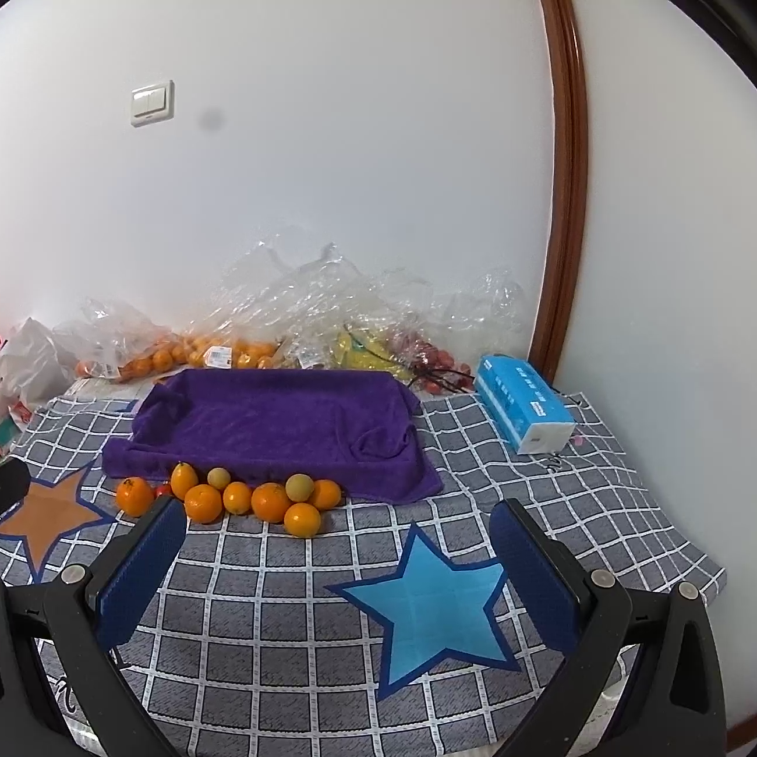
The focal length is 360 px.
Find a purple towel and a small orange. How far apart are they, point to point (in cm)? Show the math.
Purple towel: at (342, 427), depth ≈ 47.0 cm
Small orange: at (271, 503), depth ≈ 33.3 cm
Gap in the image plane ≈ 9.5 cm
Depth gap = 47.0 - 33.3 = 13.7 cm
Distance = √(gap in the image plane² + depth gap²) = √(9.5² + 13.7²) = 16.7 cm
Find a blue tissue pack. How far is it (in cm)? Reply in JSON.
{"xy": [530, 416], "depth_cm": 39.7}
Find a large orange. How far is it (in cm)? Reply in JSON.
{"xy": [135, 495], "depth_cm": 32.1}
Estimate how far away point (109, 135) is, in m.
0.448
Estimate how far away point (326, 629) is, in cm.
24.1
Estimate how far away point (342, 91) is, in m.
0.454
